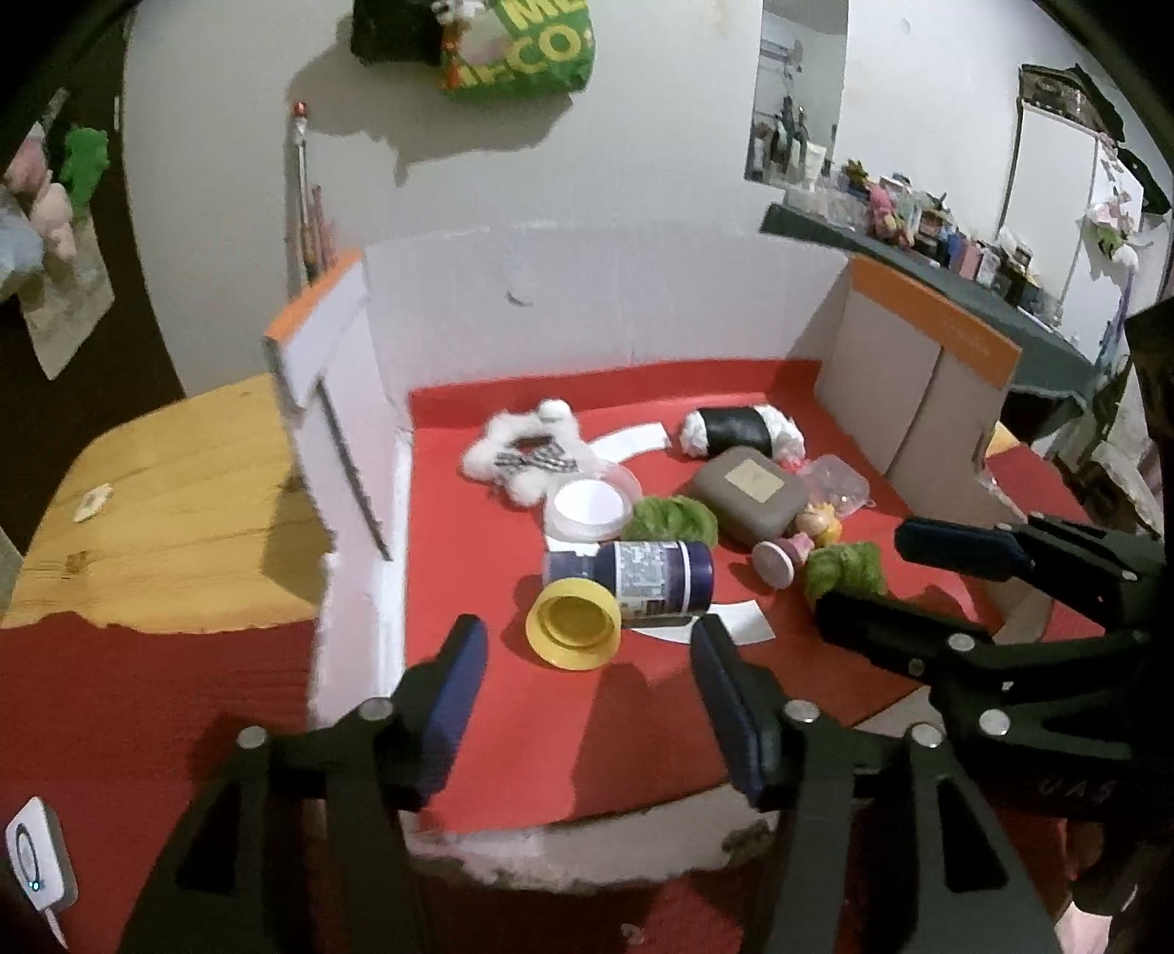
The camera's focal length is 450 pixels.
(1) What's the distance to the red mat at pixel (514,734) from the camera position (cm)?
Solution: roughly 13.0 cm
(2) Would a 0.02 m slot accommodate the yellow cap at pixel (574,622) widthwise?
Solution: no
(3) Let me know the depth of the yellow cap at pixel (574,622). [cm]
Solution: roughly 14.8 cm
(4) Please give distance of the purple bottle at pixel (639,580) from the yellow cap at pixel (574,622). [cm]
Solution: roughly 2.6 cm
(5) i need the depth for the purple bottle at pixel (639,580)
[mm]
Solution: roughly 148 mm
